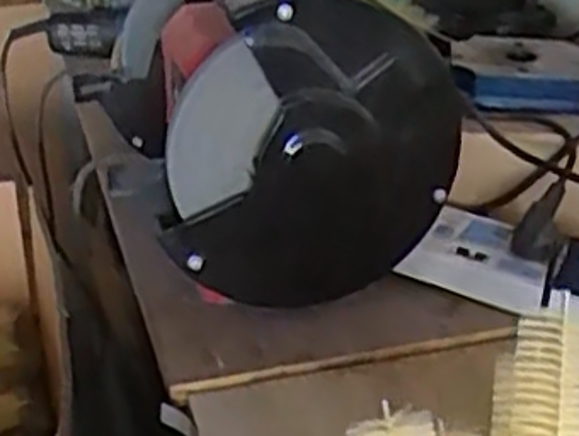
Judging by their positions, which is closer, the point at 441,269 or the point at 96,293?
the point at 441,269

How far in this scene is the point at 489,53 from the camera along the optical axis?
3.127 ft

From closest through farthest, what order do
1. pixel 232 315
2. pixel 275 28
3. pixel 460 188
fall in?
1. pixel 275 28
2. pixel 232 315
3. pixel 460 188

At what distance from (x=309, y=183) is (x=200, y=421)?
183 millimetres

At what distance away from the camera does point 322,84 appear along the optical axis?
0.70 meters

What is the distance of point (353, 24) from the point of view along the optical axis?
0.69m

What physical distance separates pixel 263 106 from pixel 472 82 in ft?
0.90

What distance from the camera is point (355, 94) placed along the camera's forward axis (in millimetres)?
703

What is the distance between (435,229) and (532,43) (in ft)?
0.84

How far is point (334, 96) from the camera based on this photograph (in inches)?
27.63

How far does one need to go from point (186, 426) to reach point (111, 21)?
0.84 meters

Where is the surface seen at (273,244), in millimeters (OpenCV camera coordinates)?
(-12, 19, 745)

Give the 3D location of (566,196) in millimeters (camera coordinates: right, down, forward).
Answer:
(220, -17, 815)

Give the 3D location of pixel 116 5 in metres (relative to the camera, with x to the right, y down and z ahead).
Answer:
(-0.241, -0.297, 1.464)

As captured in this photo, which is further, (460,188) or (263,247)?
(460,188)

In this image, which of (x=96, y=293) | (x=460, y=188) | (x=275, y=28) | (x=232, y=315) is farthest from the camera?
(x=96, y=293)

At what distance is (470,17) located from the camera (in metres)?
1.27

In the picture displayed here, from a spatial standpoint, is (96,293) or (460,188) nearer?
(460,188)

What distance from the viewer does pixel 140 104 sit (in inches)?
36.63

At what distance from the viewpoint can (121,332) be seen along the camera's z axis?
169.9cm

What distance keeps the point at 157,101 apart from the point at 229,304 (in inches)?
9.20

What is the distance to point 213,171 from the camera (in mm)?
722

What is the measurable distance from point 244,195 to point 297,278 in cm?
7.8
